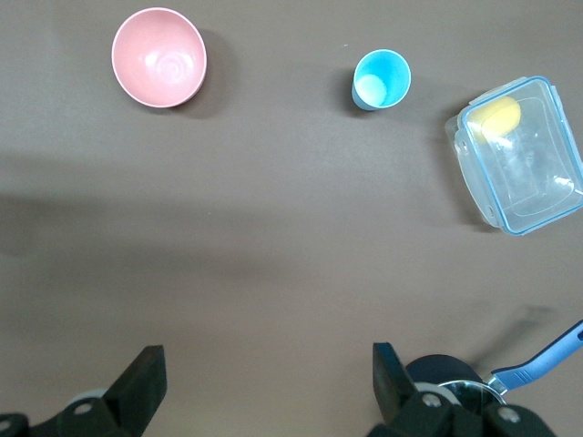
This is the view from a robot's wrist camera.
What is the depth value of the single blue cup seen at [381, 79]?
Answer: Roughly 53.9 cm from the viewpoint.
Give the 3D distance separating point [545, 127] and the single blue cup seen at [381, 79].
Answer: I'd say 24.4 cm.
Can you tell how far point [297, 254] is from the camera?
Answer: Estimated at 58.3 cm.
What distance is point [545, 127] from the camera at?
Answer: 50.1 cm or so.
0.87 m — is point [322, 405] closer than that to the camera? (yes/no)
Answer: Yes
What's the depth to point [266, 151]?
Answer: Maybe 56.1 cm.
